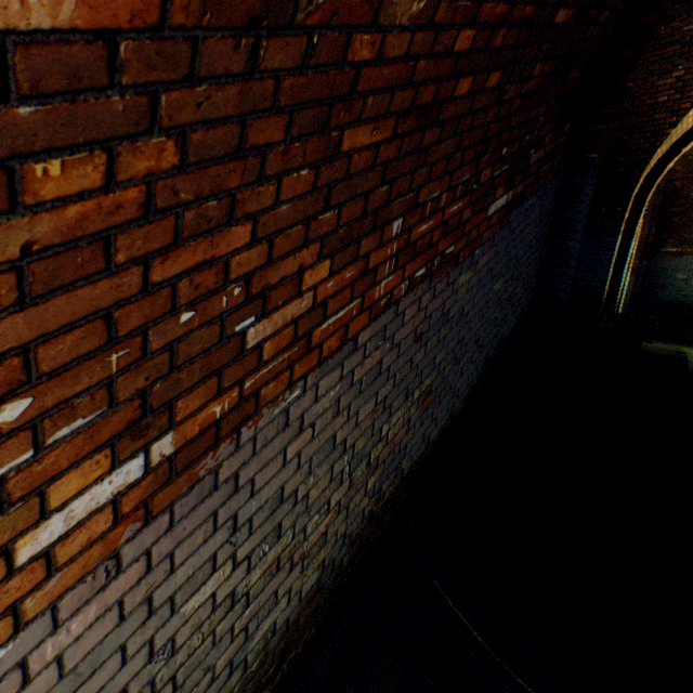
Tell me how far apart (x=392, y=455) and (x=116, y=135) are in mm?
2003

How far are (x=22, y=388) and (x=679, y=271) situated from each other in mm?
14048

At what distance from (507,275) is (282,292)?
2.43 metres

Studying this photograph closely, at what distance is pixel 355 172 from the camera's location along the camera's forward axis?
1.34 meters

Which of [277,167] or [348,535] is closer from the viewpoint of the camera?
[277,167]

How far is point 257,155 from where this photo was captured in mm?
1001

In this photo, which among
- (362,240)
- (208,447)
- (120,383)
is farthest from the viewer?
(362,240)

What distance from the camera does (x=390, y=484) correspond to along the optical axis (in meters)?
2.25

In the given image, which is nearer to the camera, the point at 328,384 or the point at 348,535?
the point at 328,384

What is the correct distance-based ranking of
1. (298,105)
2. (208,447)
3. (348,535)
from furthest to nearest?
(348,535) → (208,447) → (298,105)

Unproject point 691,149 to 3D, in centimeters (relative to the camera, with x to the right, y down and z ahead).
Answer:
(856, -488, 860)

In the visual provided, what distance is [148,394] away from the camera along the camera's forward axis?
1.00 meters

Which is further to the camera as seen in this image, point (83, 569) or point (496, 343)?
point (496, 343)

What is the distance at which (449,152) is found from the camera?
1823 millimetres

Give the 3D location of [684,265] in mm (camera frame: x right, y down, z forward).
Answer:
(9674, -2306, 9906)

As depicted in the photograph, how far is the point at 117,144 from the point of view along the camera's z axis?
74cm

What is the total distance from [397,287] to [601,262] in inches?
302

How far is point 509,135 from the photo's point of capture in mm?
2322

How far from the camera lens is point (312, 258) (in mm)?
1320

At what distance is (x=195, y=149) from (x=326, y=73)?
495 mm

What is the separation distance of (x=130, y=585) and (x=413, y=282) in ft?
5.72

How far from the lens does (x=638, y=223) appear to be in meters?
7.13

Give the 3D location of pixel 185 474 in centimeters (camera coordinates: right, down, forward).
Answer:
(-54, 43, 116)
